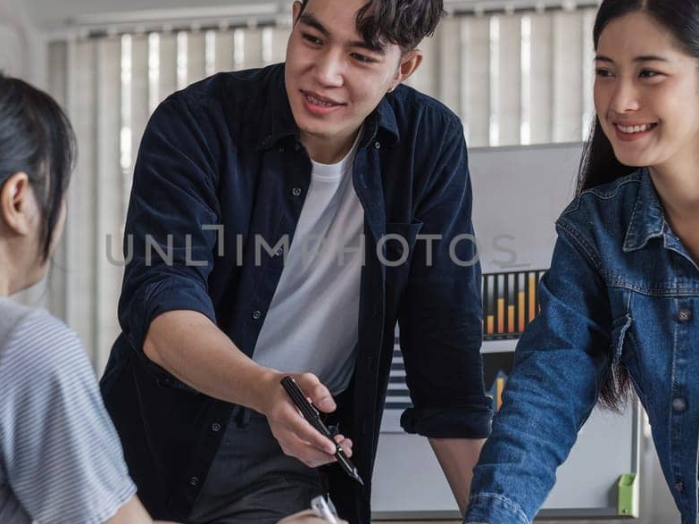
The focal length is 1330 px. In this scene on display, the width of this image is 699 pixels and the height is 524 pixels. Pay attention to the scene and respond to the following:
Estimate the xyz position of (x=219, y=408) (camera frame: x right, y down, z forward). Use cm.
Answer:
(-19, 22, 197)

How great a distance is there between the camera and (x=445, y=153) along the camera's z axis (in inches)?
83.0

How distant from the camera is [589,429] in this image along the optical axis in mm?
3061

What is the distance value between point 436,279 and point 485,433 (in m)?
0.25

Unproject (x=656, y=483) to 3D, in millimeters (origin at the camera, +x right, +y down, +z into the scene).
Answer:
(1118, 806, 4884)

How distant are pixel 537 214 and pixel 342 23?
136cm

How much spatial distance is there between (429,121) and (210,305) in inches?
18.7

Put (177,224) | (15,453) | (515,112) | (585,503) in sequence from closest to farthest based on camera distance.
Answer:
(15,453) → (177,224) → (585,503) → (515,112)

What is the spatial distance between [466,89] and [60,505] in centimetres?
404

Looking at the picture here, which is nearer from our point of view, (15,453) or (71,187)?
(15,453)

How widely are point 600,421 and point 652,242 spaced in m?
1.45

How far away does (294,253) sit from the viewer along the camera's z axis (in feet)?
6.70

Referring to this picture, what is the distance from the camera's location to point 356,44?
1953 mm

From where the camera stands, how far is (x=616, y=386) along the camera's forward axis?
1828 millimetres

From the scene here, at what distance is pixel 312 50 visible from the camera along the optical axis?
198cm

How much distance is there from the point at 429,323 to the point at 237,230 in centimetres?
34

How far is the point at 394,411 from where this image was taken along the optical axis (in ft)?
9.72

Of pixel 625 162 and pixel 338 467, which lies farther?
pixel 338 467

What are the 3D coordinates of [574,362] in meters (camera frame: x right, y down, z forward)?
(0.29, 0.13, 1.73)

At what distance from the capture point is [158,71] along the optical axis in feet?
17.5

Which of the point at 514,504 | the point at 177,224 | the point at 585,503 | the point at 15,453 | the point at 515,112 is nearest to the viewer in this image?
the point at 15,453

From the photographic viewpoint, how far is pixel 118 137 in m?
5.38

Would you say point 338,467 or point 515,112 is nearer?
point 338,467
